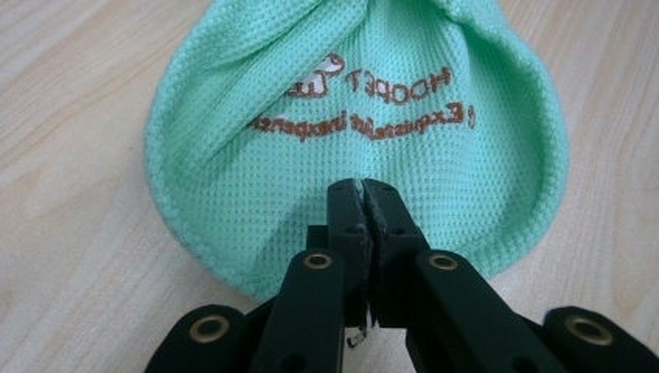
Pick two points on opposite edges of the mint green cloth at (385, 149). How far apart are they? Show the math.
Physical size ≈ 12.6 cm
Edge pixels: (146, 149), (566, 149)
Apparent size = 566 - 146 = 420 px
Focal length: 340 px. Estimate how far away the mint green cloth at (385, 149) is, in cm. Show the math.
Distance = focal length × physical size / apparent size = 340 × 12.6 / 420 = 10.2 cm
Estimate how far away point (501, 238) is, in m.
0.106
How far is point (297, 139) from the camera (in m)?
0.100
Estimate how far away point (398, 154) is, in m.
0.100
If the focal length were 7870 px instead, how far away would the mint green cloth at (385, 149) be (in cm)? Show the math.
Distance = focal length × physical size / apparent size = 7870 × 12.6 / 420 = 236.1 cm
